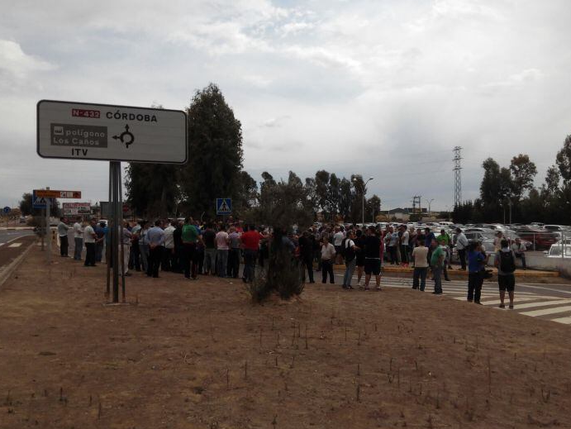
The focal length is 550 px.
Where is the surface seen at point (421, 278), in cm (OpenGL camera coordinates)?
(383, -179, -1541)

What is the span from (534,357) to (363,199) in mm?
65474

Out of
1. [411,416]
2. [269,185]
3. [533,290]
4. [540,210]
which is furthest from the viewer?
[540,210]

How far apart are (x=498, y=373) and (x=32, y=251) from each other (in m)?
26.4

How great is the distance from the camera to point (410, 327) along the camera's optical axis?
9135 mm

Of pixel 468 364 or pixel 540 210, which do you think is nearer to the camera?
pixel 468 364

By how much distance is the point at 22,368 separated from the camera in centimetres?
628

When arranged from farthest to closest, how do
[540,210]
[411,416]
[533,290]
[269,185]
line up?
[540,210], [533,290], [269,185], [411,416]

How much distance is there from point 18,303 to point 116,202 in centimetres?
267

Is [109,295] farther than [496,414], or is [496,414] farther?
[109,295]

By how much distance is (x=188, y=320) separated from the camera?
9.35 meters

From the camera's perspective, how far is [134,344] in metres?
7.50

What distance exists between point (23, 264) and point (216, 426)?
57.7 feet

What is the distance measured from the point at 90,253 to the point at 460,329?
13.8 m

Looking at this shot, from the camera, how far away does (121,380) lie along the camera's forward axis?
19.3 ft

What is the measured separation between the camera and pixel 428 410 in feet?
17.8

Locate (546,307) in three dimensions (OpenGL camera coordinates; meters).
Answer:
(6.63, -2.35, -13.92)

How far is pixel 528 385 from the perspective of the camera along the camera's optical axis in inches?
254

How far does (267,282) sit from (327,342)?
2.99m

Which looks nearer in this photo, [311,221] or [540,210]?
[311,221]

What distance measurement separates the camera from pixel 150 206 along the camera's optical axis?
2175 inches

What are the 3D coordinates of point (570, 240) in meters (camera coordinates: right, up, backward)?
(12.39, -1.11, -23.82)

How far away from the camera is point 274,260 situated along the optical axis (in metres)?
10.8
